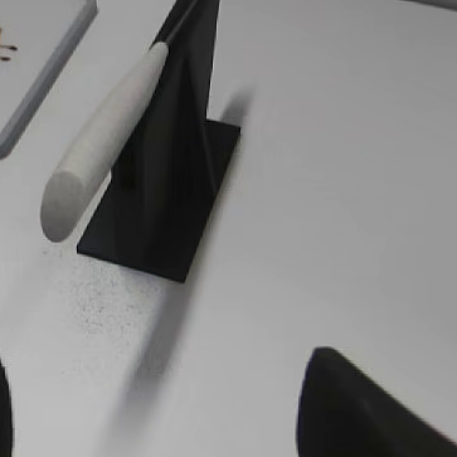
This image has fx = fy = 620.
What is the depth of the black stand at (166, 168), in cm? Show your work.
Real span ≈ 16.5 cm
Edge pixels: (130, 267), (214, 41)
Apparent span = √((214 - 130)² + (267 - 41)²) = 241 px
Depth = focal length · real span / apparent span = 620 · 16.5 / 241 = 42.4 cm
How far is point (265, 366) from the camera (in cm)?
37.6
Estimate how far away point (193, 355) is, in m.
0.38
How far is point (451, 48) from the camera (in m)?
0.55
